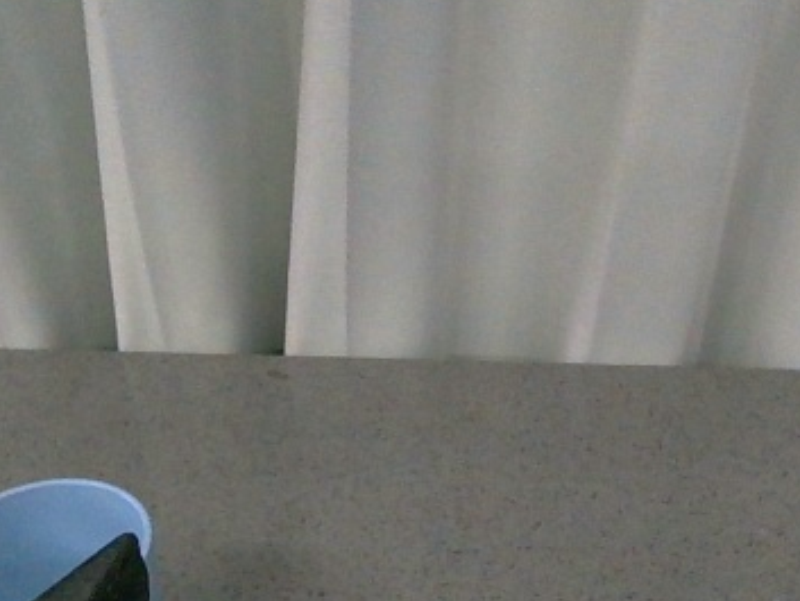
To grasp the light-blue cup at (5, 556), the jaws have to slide left.
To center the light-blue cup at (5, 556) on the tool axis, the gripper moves 0.18 meters to the left and 0.17 meters down.
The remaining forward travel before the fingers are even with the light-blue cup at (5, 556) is 0.20 meters.
